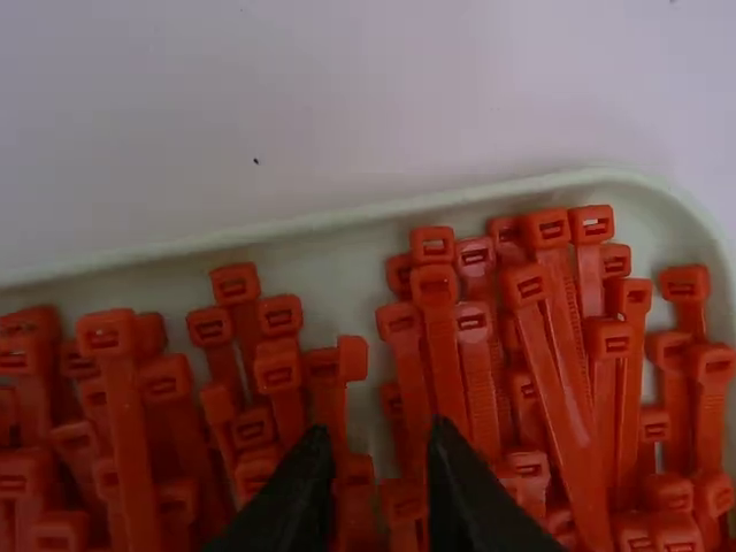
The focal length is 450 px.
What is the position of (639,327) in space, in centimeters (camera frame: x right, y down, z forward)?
(6.2, 1.1, 10.5)

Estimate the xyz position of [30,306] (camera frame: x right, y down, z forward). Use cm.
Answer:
(-7.3, 0.6, 9.4)

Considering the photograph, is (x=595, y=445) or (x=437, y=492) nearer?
(x=437, y=492)

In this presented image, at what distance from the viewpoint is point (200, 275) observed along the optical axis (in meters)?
0.098

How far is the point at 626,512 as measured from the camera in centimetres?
10.5

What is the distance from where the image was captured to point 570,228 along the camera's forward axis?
0.333 ft

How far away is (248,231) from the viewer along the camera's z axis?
9.6 centimetres

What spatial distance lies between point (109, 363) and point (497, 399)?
81 millimetres

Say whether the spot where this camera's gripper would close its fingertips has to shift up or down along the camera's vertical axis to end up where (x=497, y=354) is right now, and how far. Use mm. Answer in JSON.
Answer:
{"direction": "up", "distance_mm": 17}

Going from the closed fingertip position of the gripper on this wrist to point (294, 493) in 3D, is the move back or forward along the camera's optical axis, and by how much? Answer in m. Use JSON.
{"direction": "back", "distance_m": 0.017}

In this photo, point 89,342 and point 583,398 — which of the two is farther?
point 583,398

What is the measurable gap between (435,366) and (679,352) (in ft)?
0.205

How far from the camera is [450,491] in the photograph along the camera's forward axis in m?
0.074

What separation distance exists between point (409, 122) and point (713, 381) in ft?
0.313

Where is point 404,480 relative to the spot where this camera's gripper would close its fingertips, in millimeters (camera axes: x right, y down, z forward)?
(5, 10, 6)

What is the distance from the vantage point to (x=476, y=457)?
7.5cm

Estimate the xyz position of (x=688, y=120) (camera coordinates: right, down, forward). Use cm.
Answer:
(8.1, -4.2, 11.6)

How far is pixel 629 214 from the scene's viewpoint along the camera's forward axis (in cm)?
10.8

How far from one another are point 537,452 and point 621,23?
0.358 ft

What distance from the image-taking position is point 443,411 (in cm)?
10.0

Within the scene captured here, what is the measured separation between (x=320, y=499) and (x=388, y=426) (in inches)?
1.04

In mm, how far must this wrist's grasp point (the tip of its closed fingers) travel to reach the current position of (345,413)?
10

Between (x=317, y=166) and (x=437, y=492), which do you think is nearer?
(x=437, y=492)

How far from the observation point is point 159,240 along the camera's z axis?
102 millimetres

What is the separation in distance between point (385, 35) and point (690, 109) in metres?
0.082
